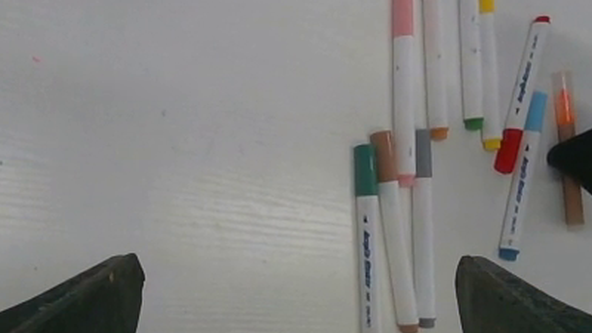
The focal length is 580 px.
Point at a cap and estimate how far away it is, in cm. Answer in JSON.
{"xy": [364, 154], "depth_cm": 33.5}
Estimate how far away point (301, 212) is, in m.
0.319
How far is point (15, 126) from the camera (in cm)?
25.5
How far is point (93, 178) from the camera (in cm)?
26.9
